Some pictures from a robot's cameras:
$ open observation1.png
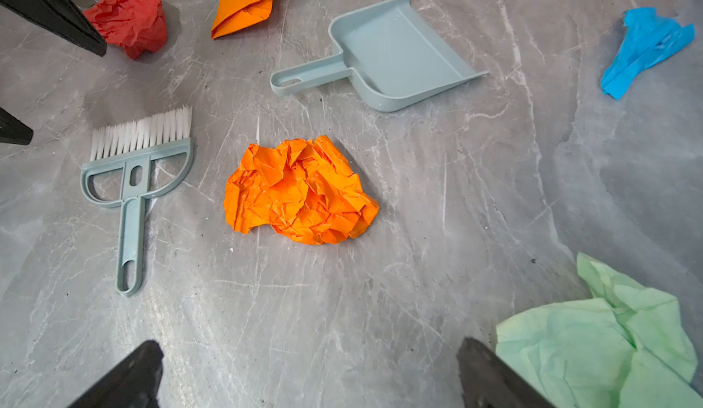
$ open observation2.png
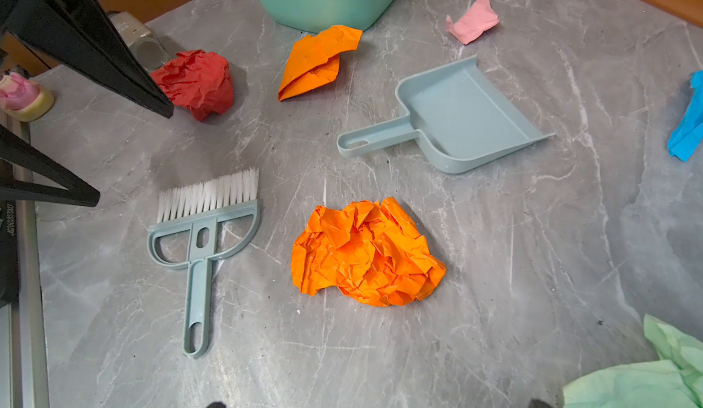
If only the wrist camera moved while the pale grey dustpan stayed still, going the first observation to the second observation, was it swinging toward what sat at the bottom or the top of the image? the top
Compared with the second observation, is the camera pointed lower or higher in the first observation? lower
